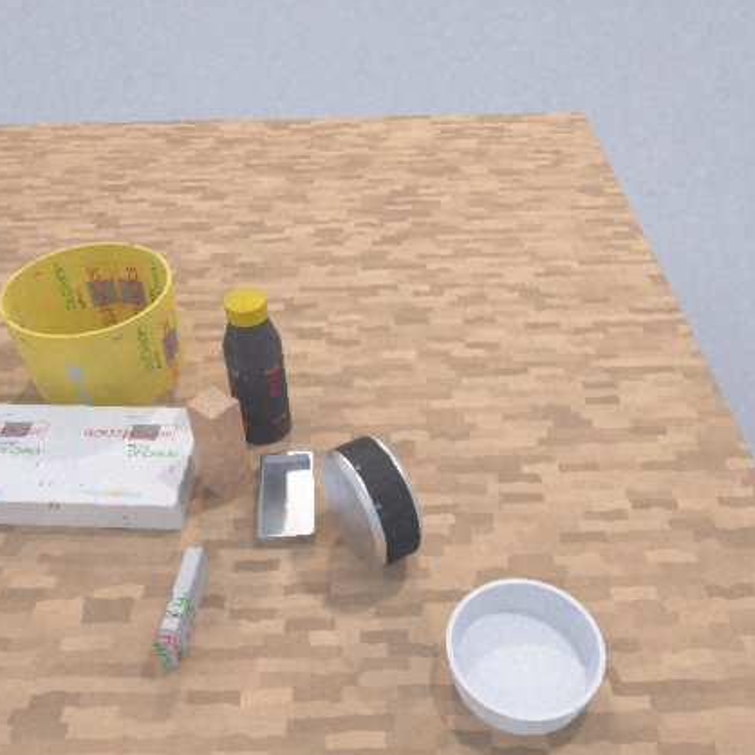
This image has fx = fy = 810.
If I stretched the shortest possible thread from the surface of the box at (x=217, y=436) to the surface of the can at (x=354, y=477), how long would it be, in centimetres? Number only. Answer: 6
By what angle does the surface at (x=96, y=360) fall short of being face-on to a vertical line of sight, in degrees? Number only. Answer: 87
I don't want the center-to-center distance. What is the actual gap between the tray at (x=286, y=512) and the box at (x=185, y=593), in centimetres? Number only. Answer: 4
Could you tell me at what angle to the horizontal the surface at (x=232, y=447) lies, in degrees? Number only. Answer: 90
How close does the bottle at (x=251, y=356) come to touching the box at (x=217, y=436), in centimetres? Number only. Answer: 3
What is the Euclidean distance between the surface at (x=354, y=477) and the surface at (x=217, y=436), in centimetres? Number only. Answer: 11
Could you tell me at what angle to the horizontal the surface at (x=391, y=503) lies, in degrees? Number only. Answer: 45
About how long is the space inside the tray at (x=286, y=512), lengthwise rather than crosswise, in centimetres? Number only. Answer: 8
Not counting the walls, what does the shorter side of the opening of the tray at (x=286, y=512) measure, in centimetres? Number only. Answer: 4
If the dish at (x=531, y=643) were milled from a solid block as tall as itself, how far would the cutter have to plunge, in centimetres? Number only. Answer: 2
